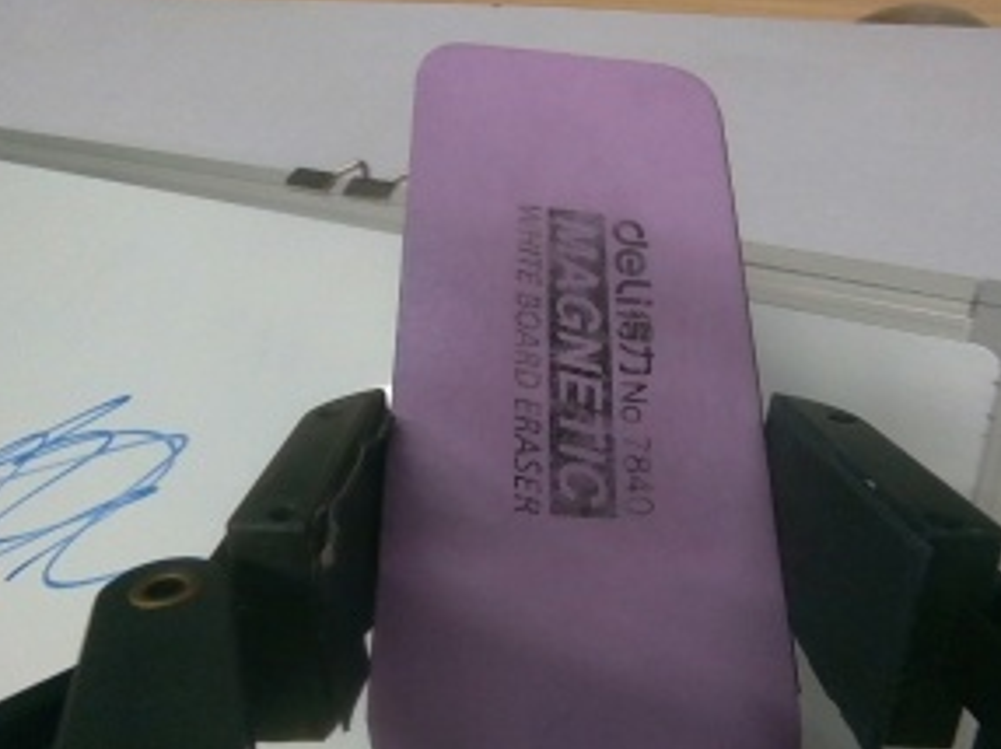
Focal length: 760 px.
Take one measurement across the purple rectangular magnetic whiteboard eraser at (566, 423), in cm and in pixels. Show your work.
Physical span ≈ 4.5 cm
Opposite edges: (397, 423), (761, 423)
Span in the image = 761 − 397 = 364 px
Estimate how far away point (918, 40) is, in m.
0.237
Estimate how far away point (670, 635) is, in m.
0.085
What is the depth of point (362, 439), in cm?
8.7
